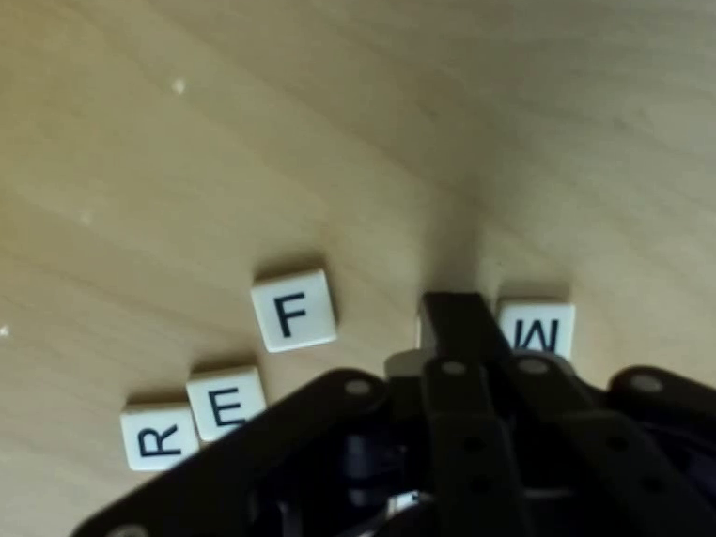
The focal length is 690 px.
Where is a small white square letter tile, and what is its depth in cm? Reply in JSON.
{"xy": [155, 424], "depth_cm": 18.3}
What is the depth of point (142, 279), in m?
0.17
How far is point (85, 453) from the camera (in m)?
0.19
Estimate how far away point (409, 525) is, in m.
0.09
